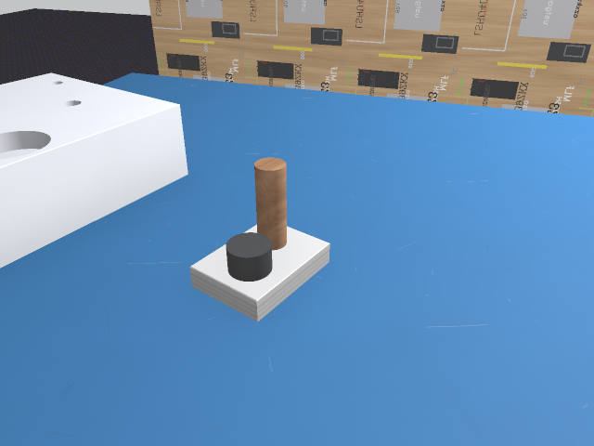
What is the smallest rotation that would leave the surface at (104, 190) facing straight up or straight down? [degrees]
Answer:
90°
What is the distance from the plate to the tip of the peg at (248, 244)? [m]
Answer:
0.017 meters
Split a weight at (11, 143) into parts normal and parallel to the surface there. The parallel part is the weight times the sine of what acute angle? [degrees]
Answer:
90°
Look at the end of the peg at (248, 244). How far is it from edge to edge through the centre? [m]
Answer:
0.027 meters
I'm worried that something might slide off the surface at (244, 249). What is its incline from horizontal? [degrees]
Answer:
0°
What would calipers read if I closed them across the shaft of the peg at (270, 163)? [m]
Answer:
0.019 meters
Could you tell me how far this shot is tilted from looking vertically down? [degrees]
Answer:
59°
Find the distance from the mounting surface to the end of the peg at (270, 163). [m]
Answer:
0.057 meters
